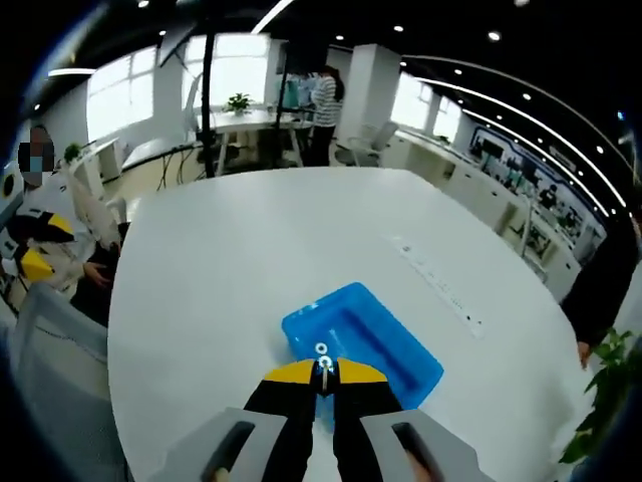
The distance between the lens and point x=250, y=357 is 231mm.
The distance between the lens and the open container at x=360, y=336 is 277mm.
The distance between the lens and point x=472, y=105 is 3491mm.
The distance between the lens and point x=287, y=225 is 443mm.
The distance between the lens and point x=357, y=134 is 3259mm.
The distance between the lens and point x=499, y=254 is 538mm.
